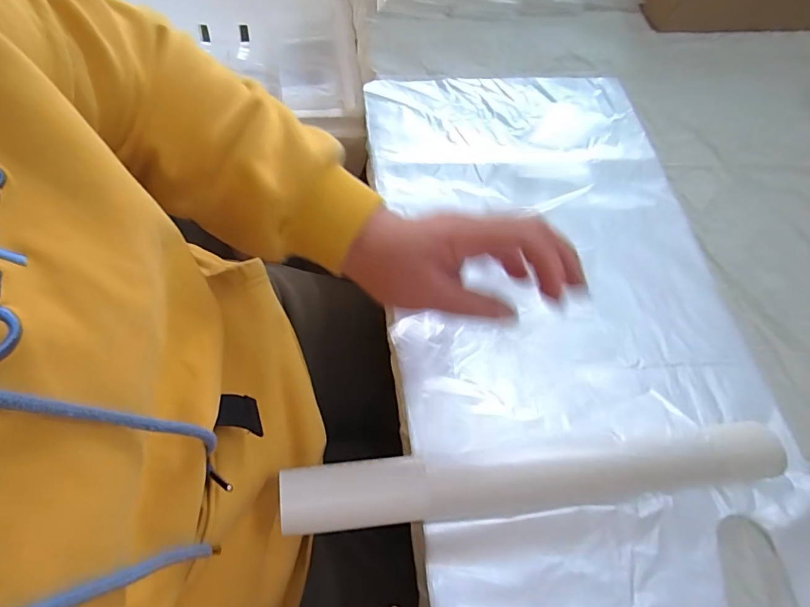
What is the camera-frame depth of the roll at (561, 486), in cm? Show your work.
Edge pixels: (277, 505), (785, 454)
Real size parallel to the image plane ≈ 35.8 cm
Size in the image = √((785 - 277)² + (505 - 454)²) = 511 px
Focal length ≈ 460 px
Distance = focal length · real size / size in the image = 460 · 35.8 / 511 = 32.2 cm
